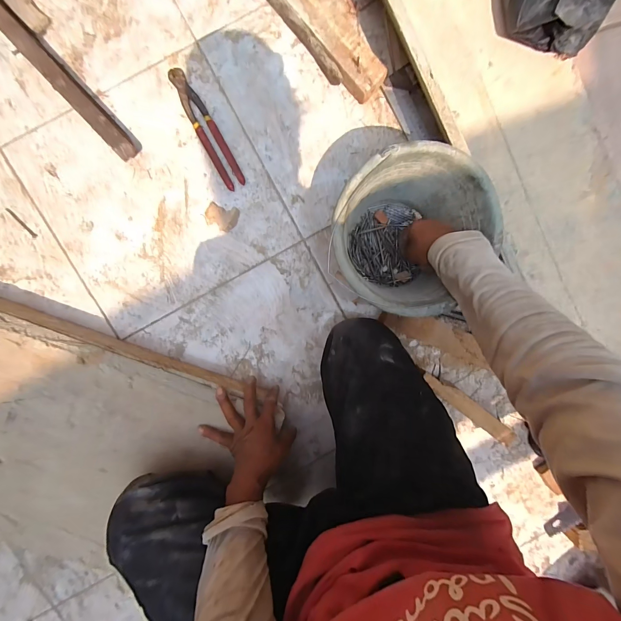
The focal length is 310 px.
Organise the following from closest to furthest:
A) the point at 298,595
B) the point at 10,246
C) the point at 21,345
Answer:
1. the point at 298,595
2. the point at 21,345
3. the point at 10,246

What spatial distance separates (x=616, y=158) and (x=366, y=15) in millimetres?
492

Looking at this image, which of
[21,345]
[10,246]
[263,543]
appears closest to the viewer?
[263,543]

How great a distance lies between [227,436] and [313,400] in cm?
17.9

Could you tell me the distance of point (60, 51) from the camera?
54.7 cm

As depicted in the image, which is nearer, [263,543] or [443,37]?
[263,543]

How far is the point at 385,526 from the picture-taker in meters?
0.39

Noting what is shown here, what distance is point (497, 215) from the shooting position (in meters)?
0.46

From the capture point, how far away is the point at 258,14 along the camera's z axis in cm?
56.2

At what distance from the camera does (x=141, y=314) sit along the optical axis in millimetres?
593

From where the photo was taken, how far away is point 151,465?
1.723ft

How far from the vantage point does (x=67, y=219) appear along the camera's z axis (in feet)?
1.88

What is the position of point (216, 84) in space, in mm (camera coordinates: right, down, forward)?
(-172, -411, 568)

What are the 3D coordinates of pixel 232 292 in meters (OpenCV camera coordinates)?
(-0.151, -0.034, 0.602)

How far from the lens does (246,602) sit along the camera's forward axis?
32.4 cm

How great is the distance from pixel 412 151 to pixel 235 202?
32.1cm

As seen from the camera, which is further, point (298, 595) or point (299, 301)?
point (299, 301)

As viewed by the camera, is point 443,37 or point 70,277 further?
point 70,277

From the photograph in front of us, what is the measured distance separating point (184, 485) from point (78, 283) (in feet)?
1.35

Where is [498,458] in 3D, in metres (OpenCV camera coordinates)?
(0.400, 0.315, 0.664)

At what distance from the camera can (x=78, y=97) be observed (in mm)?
520

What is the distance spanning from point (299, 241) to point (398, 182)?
0.670ft

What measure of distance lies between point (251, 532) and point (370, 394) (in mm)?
235
